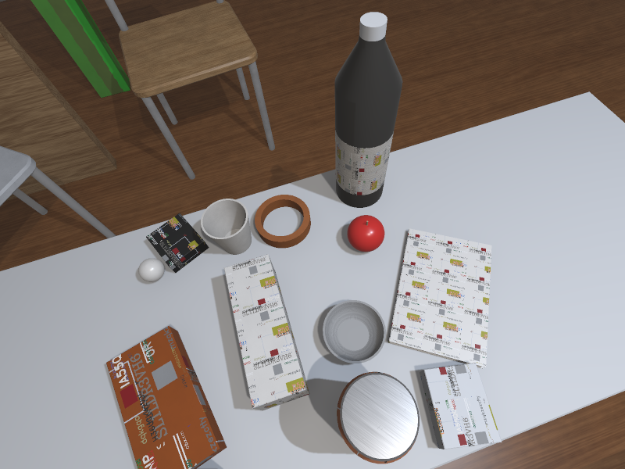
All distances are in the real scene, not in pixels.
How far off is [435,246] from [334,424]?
1.026 feet

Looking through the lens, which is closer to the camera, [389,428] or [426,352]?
[389,428]

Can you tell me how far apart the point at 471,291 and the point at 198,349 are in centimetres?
42.9

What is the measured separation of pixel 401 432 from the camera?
326 millimetres

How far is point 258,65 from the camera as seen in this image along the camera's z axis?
1887 mm

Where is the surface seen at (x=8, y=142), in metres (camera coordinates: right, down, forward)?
(-1.162, -0.351, 1.316)

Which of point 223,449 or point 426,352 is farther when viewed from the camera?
point 426,352

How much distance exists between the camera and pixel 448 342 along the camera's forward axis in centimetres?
49.6

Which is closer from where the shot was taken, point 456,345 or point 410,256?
point 456,345

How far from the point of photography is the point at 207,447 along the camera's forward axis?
432 mm

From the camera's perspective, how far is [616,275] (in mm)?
539

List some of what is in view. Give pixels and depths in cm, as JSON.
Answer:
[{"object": "bowl", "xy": [354, 331], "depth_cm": 51.9}, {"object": "ball", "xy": [151, 270], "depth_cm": 55.7}, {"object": "box", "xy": [177, 242], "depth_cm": 59.0}]

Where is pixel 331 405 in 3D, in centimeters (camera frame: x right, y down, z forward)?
(2.7, 23.6, 47.6)

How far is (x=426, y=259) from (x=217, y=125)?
141.3 cm

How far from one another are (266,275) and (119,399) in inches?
10.09

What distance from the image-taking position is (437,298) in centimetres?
52.8

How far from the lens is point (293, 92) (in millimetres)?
1758

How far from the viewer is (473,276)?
0.542 m
